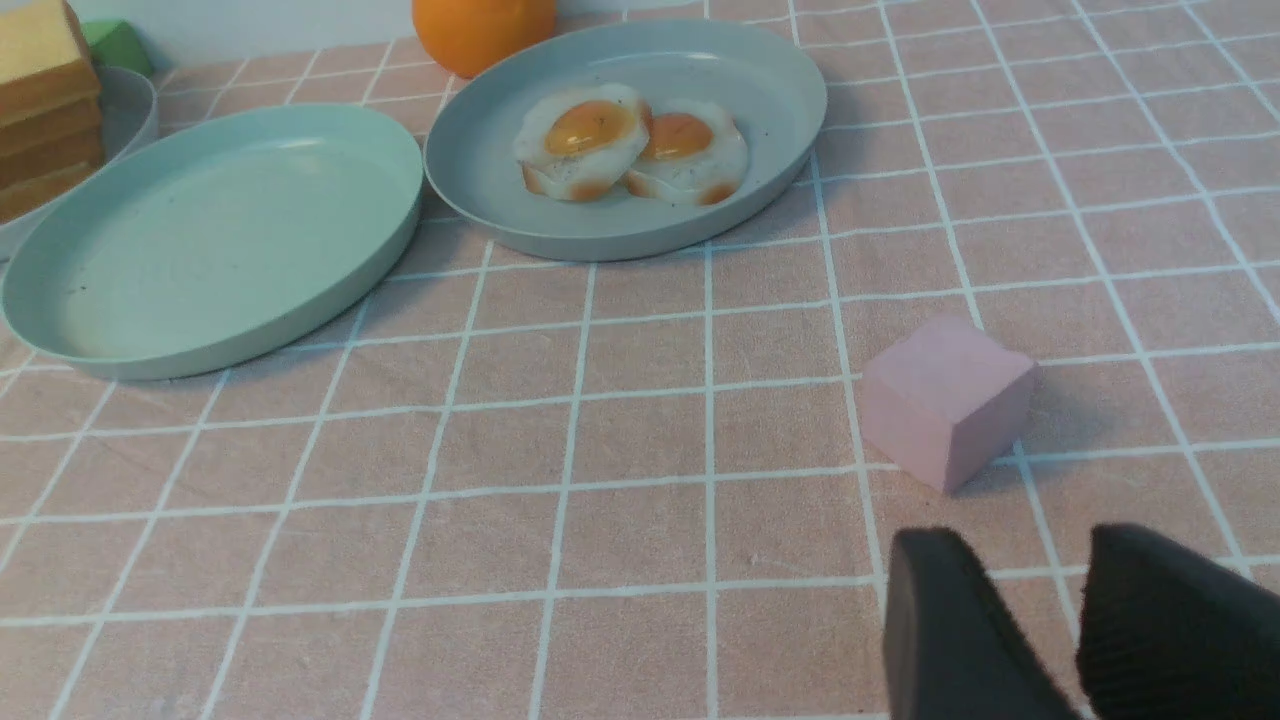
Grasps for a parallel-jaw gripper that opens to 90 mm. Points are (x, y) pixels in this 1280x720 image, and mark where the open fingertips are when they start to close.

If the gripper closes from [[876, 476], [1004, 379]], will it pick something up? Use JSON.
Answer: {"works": true}

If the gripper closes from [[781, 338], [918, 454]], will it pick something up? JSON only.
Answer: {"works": false, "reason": "finger_hits_object"}

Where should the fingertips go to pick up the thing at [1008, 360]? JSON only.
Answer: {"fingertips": [[858, 370], [1035, 496]]}

